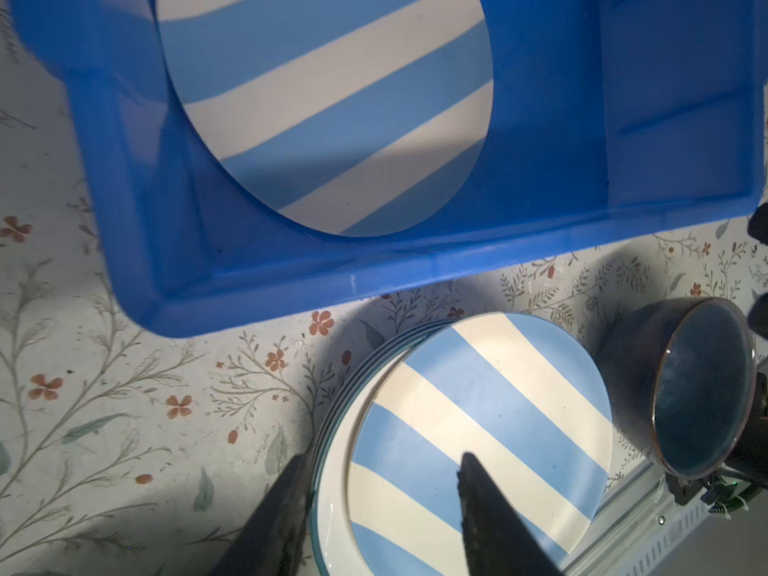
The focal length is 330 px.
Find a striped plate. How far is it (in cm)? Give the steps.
Pixel: (337, 96)
Endpoints: (189, 117), (490, 117)
Apparent size = 490 - 189 = 301 px
Actual size: about 19.0 cm
Depth = focal length * actual size / apparent size = 330 * 19.0 / 301 = 20.8 cm
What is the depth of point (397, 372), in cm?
20.0
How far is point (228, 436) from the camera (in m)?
0.201
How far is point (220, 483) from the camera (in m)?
0.202
